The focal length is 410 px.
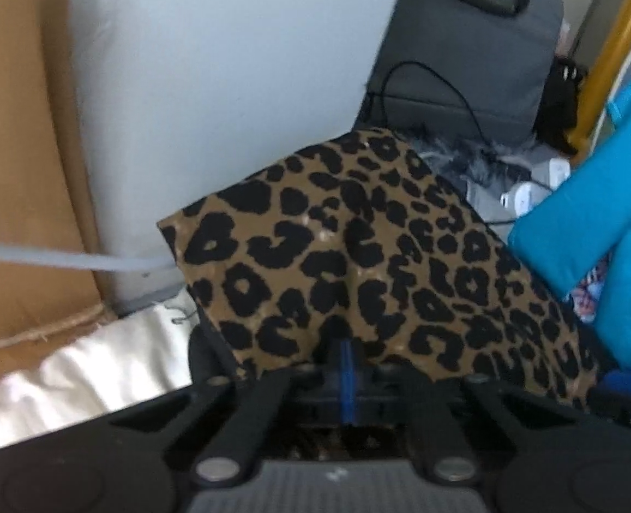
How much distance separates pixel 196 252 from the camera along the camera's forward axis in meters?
0.168

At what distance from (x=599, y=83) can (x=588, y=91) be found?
29 millimetres

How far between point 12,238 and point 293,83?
0.183 meters

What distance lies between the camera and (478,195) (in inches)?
16.19

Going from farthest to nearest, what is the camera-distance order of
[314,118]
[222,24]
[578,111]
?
[578,111], [314,118], [222,24]

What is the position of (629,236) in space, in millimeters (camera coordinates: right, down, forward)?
(224, -14, 222)

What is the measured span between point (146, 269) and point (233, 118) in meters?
0.102

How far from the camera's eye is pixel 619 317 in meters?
0.239

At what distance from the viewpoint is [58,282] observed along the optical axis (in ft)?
0.676

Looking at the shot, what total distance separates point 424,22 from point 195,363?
1.520 ft

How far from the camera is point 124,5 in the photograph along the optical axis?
0.138 metres

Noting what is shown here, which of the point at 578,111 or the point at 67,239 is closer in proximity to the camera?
the point at 67,239

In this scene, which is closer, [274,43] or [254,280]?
[254,280]

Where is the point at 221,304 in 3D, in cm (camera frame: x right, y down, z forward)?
(-3.9, 2.0, 16.1)

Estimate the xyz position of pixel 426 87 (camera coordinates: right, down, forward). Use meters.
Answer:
(0.144, -0.222, 0.479)

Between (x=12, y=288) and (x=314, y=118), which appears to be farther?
(x=314, y=118)

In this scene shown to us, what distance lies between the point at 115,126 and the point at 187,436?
16.5 cm

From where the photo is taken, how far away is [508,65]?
1.570ft

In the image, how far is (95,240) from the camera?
0.676ft

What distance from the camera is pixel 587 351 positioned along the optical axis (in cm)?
23.0

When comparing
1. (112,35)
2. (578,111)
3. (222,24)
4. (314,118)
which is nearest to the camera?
(112,35)

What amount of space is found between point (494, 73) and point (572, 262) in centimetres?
34.9

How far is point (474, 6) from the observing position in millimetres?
416
